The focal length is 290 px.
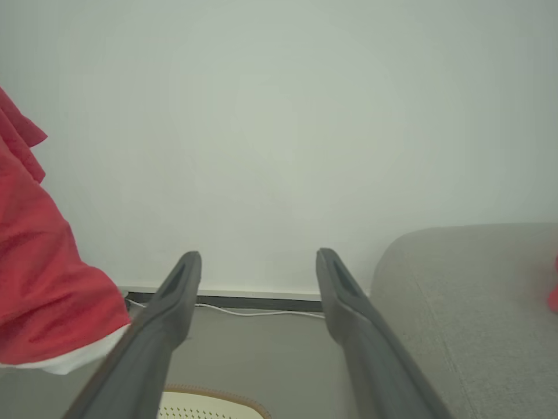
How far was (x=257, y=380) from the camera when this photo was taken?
656mm

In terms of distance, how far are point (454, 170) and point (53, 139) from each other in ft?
3.342

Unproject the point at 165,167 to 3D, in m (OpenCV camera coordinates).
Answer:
(-0.305, -0.113, 0.745)

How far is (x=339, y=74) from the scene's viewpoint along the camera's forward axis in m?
0.615

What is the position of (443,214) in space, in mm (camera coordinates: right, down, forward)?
(386, 12, 709)

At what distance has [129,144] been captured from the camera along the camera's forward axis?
729mm

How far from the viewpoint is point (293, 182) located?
720mm

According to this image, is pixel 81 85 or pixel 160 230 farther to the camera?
pixel 160 230

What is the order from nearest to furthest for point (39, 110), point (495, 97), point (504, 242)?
point (504, 242), point (495, 97), point (39, 110)

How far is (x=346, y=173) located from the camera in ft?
2.286

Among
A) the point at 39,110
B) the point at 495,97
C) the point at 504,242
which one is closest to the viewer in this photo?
the point at 504,242

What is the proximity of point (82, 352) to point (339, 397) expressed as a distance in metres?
0.584

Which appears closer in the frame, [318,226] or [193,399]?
[193,399]

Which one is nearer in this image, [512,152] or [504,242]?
[504,242]

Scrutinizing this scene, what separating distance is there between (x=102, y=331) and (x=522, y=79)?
77.5cm

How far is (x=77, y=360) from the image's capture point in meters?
0.172

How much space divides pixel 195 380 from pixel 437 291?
583 mm

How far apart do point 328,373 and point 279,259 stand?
0.319 m

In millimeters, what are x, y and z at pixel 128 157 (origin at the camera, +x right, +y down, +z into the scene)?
(-410, -140, 746)

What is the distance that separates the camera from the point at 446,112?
0.617 m

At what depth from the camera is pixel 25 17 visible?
63.0 cm

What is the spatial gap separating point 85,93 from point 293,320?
2.736ft

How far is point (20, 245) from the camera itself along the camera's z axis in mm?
159
